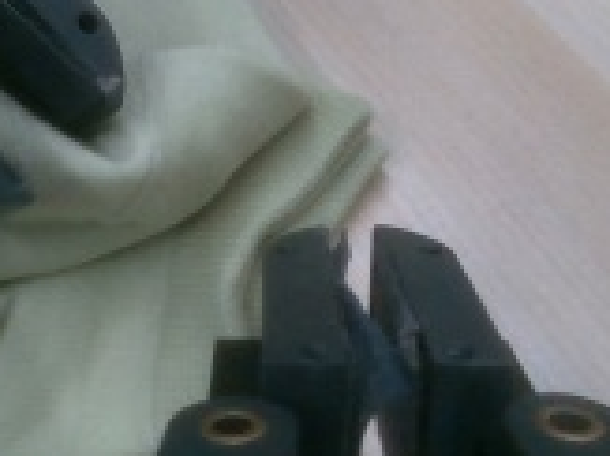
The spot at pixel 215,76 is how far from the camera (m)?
0.140 m
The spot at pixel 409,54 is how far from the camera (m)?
0.173 m
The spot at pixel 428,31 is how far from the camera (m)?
0.176 m
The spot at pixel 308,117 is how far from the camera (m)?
0.158 m
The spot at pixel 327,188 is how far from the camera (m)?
0.154 m
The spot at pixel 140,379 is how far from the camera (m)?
0.130 m
